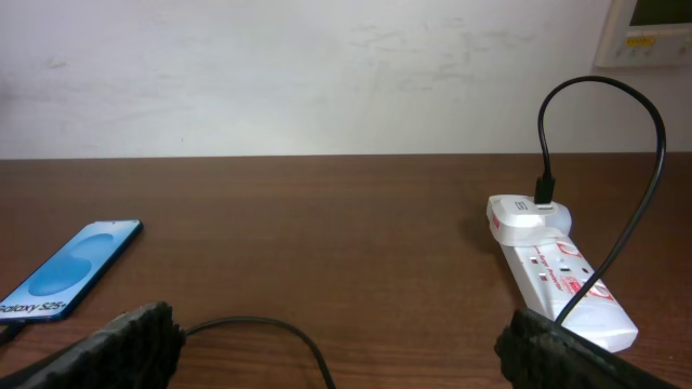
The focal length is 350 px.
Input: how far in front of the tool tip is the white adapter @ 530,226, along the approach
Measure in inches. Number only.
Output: 8.6
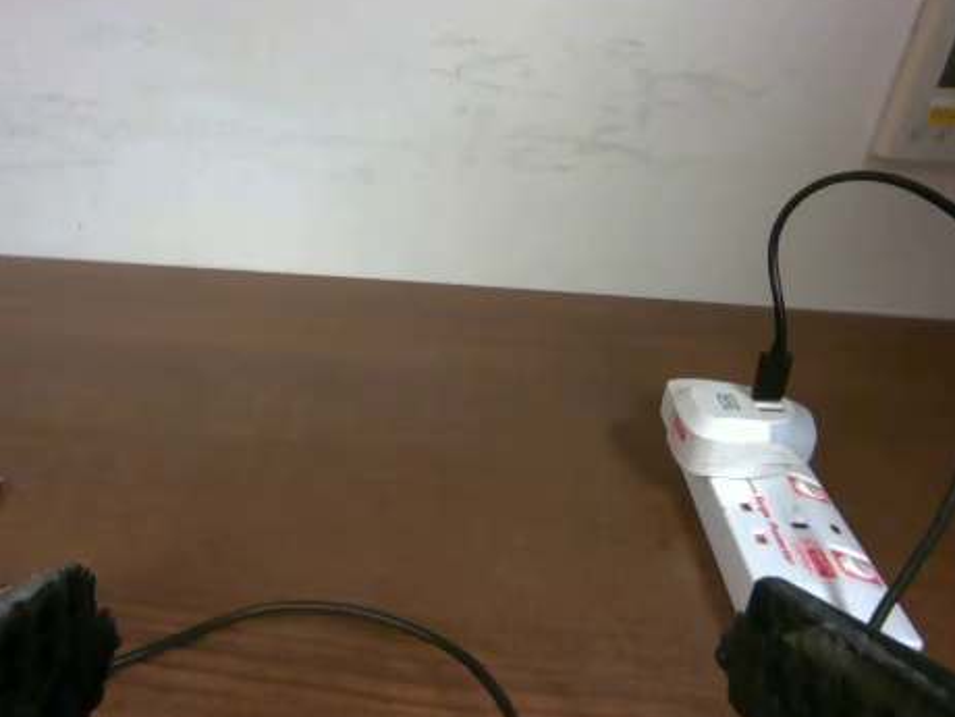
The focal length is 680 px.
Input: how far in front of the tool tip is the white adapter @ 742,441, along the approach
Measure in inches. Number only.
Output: 8.8
